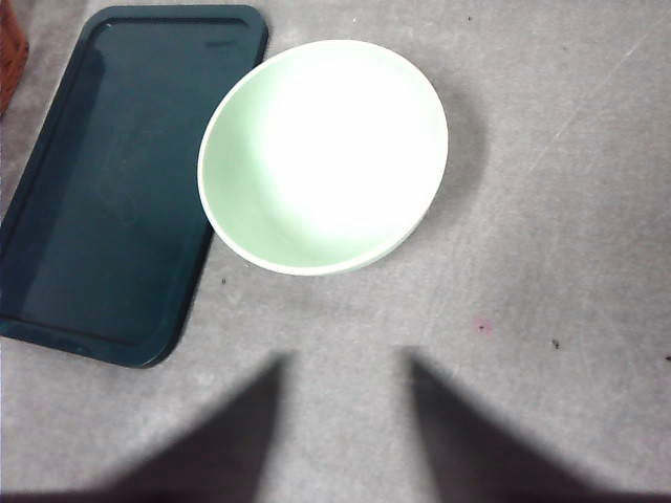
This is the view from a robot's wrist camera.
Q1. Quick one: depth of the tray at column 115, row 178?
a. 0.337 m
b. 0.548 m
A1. a.

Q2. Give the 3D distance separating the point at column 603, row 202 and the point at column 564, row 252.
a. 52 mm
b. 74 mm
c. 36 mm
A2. c.

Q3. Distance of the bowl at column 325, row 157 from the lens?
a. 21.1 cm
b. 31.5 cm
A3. b.

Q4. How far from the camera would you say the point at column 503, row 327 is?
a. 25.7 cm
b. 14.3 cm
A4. a.

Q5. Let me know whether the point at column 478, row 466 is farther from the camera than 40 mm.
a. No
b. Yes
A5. b.

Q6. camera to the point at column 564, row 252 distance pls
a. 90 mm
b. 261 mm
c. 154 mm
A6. b.

